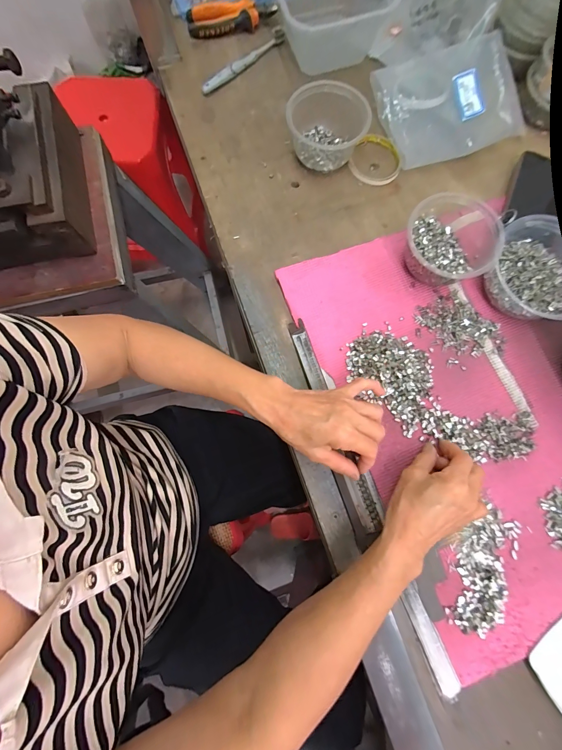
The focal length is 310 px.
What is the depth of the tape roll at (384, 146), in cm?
47.2
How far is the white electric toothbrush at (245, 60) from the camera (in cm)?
49.9
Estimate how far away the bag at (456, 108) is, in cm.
47.0
